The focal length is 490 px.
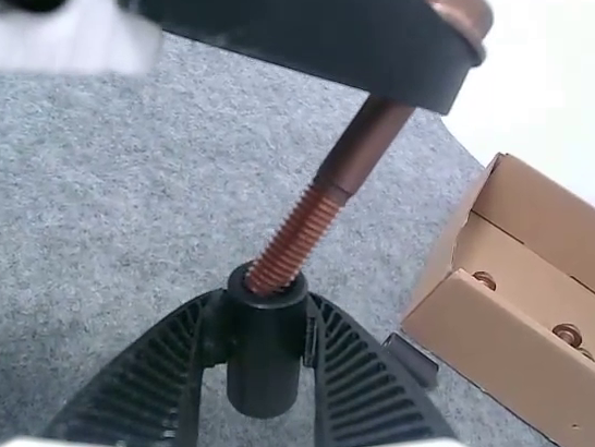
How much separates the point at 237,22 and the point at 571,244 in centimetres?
45.9

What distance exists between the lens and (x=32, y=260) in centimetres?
26.9

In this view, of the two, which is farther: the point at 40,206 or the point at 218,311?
the point at 40,206

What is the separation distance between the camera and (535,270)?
444mm

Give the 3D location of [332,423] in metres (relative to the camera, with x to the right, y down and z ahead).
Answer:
(0.006, 0.034, 0.086)

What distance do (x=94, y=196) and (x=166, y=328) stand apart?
233mm

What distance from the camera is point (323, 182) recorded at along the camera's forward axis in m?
0.117

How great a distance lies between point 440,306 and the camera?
0.311 metres

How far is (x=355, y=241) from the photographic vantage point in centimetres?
38.0

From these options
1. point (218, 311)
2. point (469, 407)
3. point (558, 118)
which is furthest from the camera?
point (558, 118)

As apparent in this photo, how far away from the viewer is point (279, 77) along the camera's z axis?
1.624 ft

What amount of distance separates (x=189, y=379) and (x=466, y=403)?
0.274 meters

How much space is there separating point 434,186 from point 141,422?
16.81 inches

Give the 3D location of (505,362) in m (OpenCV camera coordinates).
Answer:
(0.129, 0.086, 0.309)

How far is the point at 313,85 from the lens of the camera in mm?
511

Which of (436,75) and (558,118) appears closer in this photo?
(436,75)

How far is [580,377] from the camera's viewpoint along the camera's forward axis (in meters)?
0.287

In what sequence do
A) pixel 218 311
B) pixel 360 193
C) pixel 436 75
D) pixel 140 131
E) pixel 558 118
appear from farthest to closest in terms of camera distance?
1. pixel 558 118
2. pixel 360 193
3. pixel 140 131
4. pixel 218 311
5. pixel 436 75

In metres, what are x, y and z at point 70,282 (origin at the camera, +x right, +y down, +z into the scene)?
(-0.124, 0.032, 0.269)

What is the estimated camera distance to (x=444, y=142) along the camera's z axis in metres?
0.539

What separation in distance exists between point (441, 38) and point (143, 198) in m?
0.269

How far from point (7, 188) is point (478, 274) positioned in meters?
0.329

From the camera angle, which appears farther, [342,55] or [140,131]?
[140,131]
